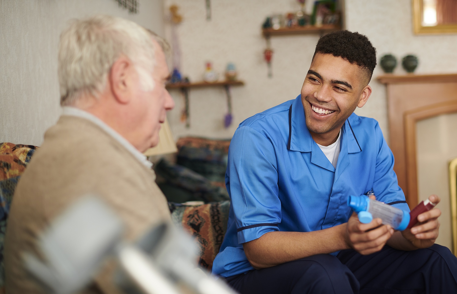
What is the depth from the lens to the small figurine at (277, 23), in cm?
334.2
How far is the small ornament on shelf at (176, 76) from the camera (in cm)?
343.8
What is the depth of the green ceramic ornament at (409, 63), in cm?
282.4
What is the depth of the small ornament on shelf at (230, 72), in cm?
336.5
